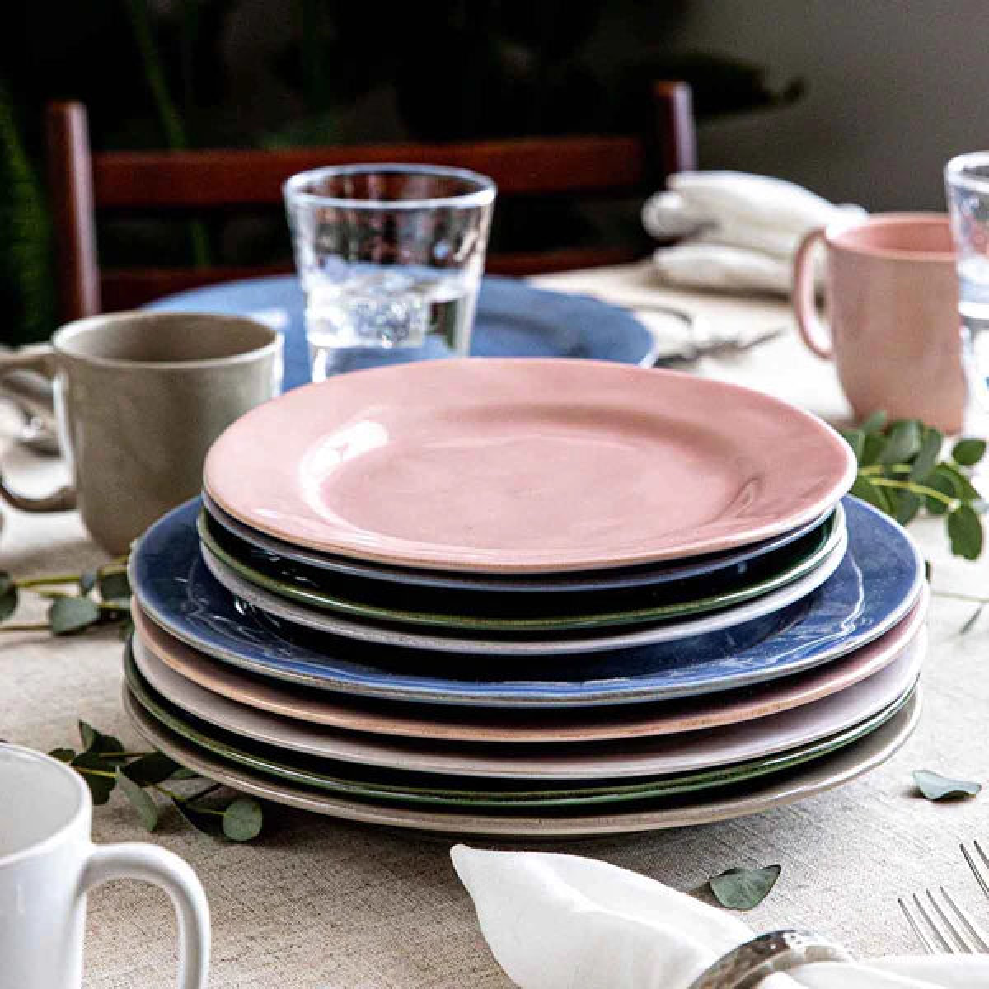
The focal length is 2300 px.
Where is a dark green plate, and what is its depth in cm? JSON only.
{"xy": [468, 788], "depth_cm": 76.2}
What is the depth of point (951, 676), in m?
0.94
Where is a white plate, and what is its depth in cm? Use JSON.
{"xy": [549, 754], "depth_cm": 76.4}
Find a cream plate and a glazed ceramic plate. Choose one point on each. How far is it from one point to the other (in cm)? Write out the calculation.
Cream plate: at (559, 828), depth ≈ 75.1 cm
Glazed ceramic plate: at (538, 683), depth ≈ 76.5 cm
Difference in the image plane ≈ 4.7 cm
Depth difference = 76.5 − 75.1 = 1.4 cm
Distance = √(difference in the image plane² + depth difference²) = √(4.7² + 1.4²) = 4.9 cm
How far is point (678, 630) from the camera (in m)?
0.78
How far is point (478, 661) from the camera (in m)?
0.79
